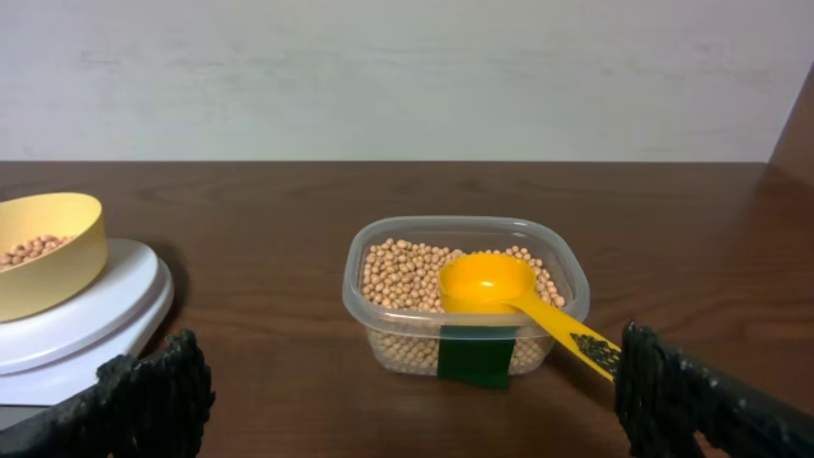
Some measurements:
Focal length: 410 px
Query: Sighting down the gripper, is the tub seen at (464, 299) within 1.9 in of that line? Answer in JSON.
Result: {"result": false}
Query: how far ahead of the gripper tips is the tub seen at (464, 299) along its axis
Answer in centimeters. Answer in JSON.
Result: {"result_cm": 14.8}
